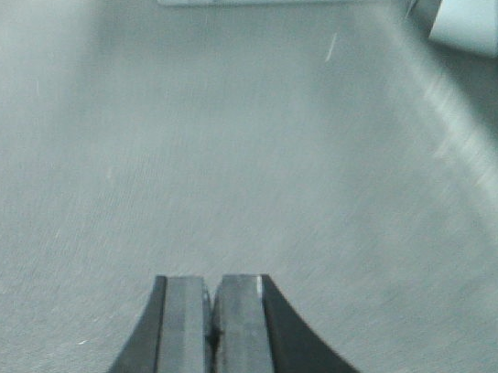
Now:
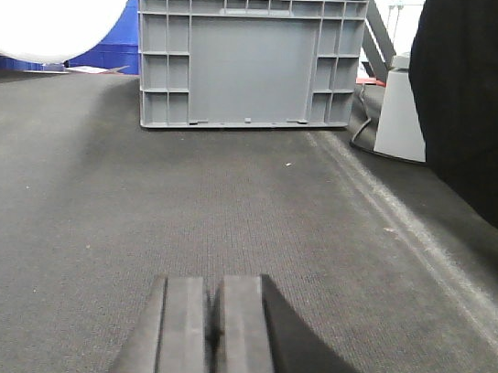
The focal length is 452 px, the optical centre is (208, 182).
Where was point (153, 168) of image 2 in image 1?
[173, 63]
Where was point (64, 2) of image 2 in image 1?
out of view
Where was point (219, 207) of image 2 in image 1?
[248, 120]
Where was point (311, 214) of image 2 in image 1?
[352, 130]
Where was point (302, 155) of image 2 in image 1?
[344, 42]
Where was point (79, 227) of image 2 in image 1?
[97, 149]
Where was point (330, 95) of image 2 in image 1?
out of view
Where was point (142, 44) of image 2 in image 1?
out of view
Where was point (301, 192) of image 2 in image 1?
[341, 98]
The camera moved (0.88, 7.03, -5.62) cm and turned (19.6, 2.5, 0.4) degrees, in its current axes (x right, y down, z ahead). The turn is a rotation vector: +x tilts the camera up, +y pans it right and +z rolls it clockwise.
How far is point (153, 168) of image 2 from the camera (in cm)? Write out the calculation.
In image 1: (173, 63)
Lens distortion: small
Corrected for the turn = (173, 63) rotated by (-19.6, -2.5, -0.4) degrees = (154, 221)
Shift in y = 221 − 168 = 53 px
Pixels from centre = 221 − 182 = 39 px
Depth = (focal length × move down − pixels from centre × move ahead) ÷ shift = (452 × 7.03 − 39 × (-5.62)) ÷ 53 = (3177.56 − (-219.18)) ÷ 53 = 3396.74 ÷ 53 = 64.1 cm
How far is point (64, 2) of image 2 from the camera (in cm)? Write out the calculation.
In image 1: out of view, so can't triangulate
Depth by eye ≈ 119.3 cm
